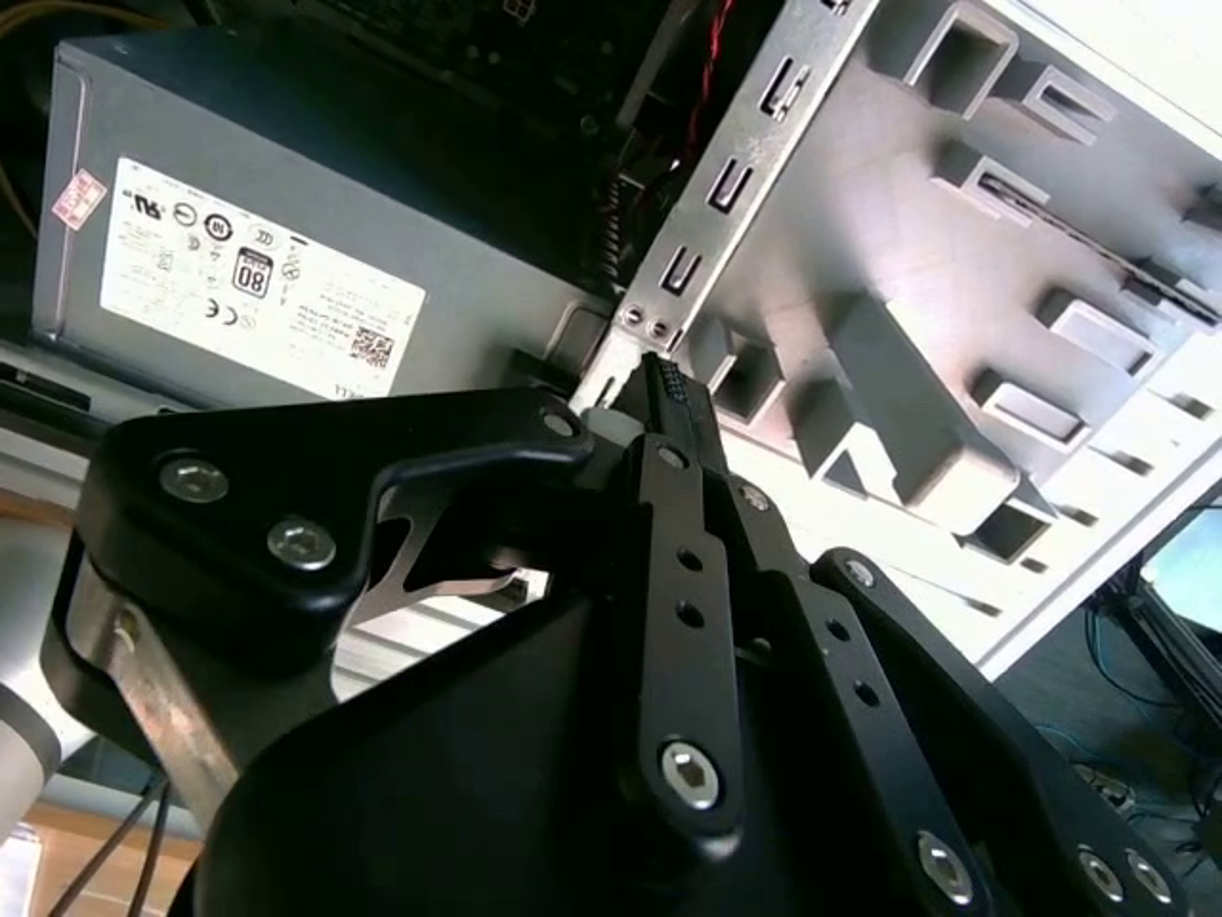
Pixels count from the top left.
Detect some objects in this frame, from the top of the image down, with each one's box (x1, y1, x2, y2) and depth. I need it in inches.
- silver metal computer case: [6, 0, 1222, 674]; 13.6 in
- gray metal power supply: [32, 23, 609, 405]; 7.3 in

